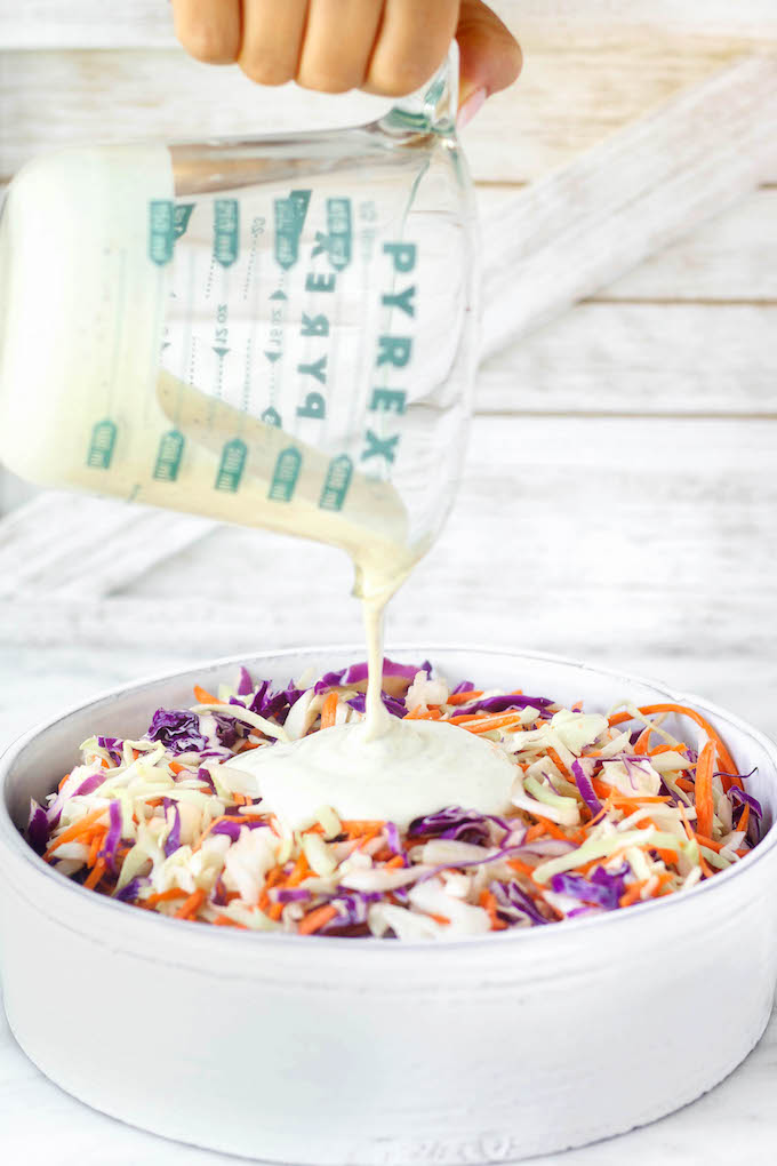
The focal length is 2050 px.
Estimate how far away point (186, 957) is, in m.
0.464
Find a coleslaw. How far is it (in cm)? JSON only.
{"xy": [382, 870], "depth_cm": 49.8}
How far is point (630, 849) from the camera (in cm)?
50.8
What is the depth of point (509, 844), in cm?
51.6
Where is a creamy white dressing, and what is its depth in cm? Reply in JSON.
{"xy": [378, 773], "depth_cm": 53.8}
